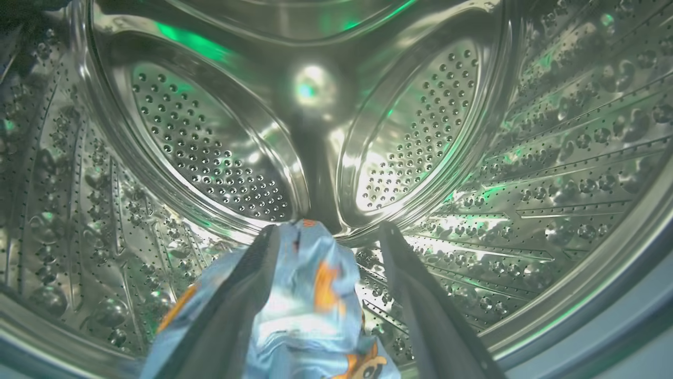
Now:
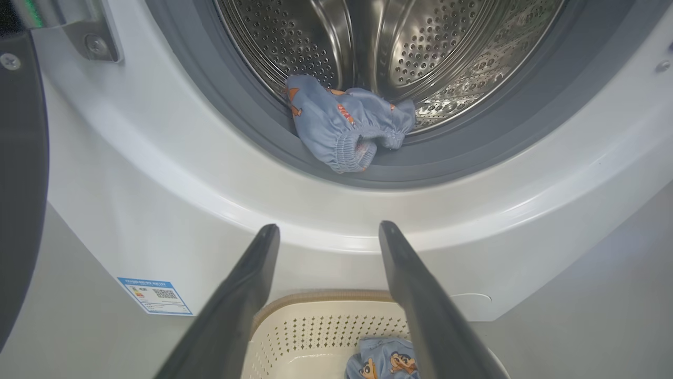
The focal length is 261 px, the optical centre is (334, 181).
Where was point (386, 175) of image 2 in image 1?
out of view
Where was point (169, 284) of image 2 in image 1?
out of view
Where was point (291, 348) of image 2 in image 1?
out of view
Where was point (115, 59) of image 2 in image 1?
out of view
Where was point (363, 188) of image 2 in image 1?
out of view
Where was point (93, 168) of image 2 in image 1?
out of view
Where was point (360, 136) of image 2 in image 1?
out of view
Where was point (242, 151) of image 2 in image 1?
out of view
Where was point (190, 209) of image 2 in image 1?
out of view
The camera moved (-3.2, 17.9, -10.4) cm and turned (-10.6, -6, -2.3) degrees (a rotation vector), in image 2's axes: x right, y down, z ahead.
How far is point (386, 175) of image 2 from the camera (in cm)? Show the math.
In image 1: out of view, so can't triangulate
Depth ≈ 23.8 cm
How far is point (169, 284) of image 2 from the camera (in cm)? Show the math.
In image 1: out of view, so can't triangulate
Depth ≈ 30.7 cm
